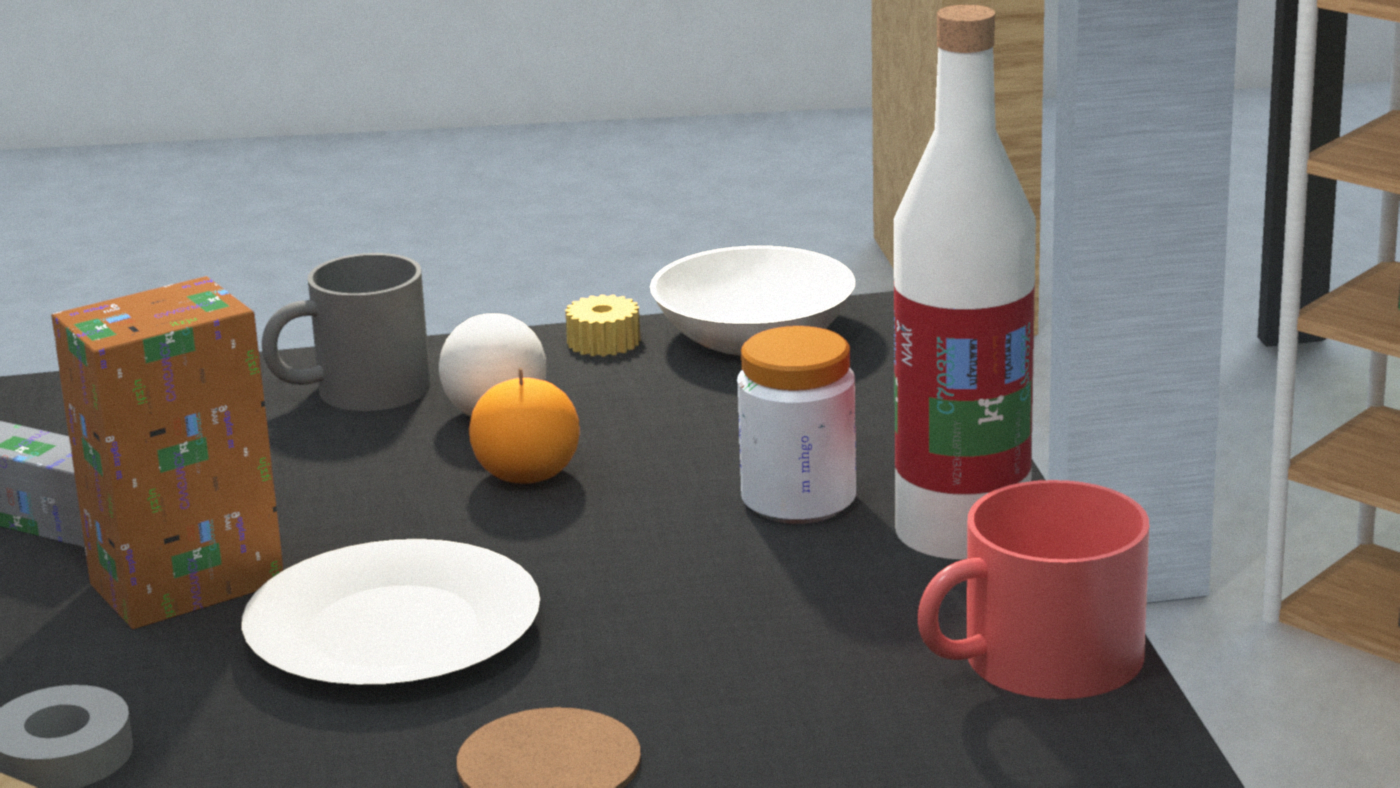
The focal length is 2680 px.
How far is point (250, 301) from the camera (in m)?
4.12
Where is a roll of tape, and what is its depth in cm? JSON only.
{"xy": [64, 736], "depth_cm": 130.7}
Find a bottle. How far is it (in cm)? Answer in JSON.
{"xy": [961, 305], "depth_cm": 141.9}
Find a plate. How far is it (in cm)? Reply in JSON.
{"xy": [390, 611], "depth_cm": 144.2}
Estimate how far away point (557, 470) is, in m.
1.57
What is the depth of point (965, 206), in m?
1.41
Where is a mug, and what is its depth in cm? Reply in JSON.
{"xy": [1049, 602], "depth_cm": 132.1}
